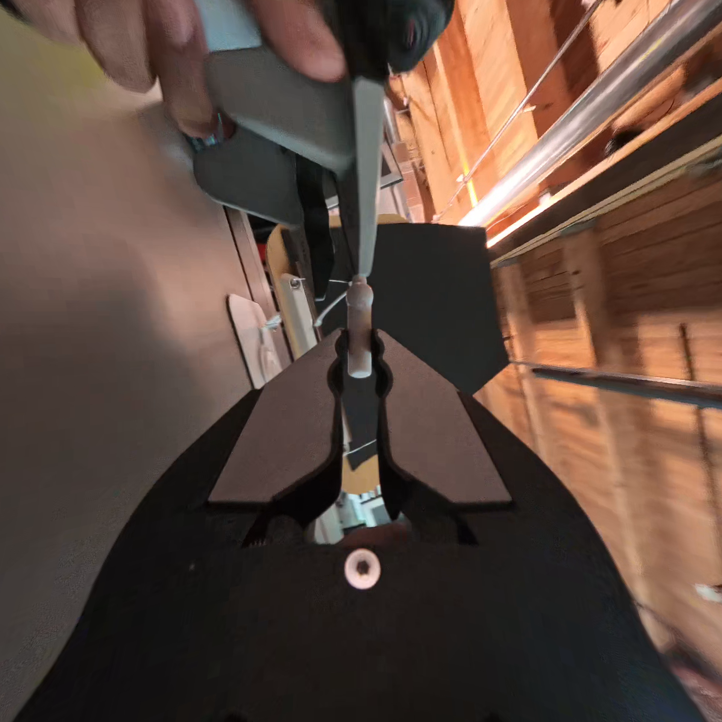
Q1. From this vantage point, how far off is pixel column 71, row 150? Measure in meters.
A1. About 0.182 meters.

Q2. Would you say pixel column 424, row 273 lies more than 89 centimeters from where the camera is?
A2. No.

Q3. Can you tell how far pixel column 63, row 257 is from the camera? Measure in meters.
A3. About 0.154 meters.

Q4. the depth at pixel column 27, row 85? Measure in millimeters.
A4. About 163 millimeters.

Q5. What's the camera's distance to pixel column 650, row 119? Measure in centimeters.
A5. About 205.0 centimeters.

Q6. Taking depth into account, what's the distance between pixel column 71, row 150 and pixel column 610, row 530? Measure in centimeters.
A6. About 534.1 centimeters.

